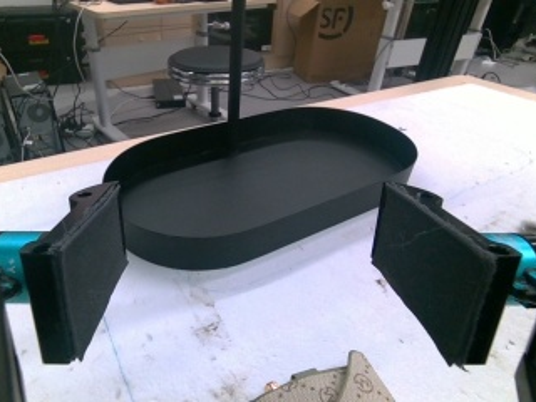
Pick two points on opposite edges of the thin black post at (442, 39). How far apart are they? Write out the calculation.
Actual size ≈ 10.3 cm
Edge pixels: (429, 35), (458, 44)
Apparent size = sqrt((458 - 429)^2 + (44 - 35)^2) = 30 px
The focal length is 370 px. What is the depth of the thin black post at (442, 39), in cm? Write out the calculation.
Depth = focal length * actual size / apparent size = 370 * 10.3 / 30 = 127.0 cm
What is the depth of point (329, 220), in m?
0.28
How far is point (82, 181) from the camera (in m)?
0.34
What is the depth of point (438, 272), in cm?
7.7
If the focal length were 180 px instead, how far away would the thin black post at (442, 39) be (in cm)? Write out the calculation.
Depth = focal length * actual size / apparent size = 180 * 10.3 / 30 = 61.8 cm
